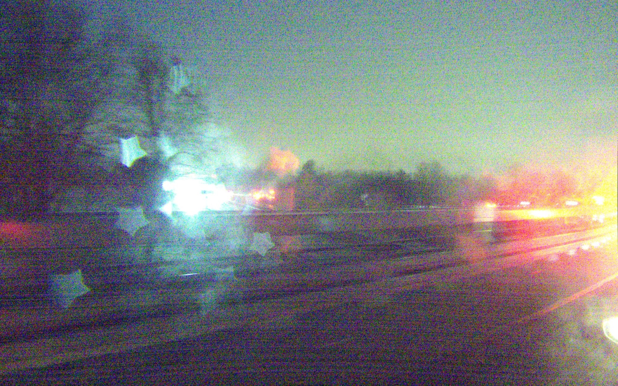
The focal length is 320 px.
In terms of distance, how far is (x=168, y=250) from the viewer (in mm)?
2325

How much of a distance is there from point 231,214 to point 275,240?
99 centimetres

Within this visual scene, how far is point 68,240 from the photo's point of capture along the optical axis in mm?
2053

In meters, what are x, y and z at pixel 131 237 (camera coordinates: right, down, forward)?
(-1.27, 0.29, 2.24)

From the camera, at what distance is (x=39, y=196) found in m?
19.4

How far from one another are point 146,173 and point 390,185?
4969 cm

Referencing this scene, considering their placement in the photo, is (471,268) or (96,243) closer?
(96,243)

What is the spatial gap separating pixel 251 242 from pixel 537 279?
5.83 meters

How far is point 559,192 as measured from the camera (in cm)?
5474

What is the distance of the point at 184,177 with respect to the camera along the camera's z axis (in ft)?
70.3

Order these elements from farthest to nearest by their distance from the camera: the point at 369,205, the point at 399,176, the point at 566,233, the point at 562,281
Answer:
the point at 369,205
the point at 399,176
the point at 566,233
the point at 562,281

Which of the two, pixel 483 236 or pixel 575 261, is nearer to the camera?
pixel 483 236

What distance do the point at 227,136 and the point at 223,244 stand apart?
2087cm

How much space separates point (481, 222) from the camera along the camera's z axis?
4.28 m

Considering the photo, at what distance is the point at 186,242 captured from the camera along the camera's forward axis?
7.84ft

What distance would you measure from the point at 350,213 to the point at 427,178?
2303 inches

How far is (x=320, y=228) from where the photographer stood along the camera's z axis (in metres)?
3.01

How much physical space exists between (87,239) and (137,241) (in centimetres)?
29

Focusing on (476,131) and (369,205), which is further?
(369,205)

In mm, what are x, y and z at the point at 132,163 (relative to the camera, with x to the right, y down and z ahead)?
(-10312, -1773, 18311)

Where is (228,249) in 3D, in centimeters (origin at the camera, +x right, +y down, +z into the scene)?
(-67, 42, 256)

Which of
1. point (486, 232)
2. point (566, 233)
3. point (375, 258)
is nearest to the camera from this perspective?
point (375, 258)

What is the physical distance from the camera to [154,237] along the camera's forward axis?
230cm
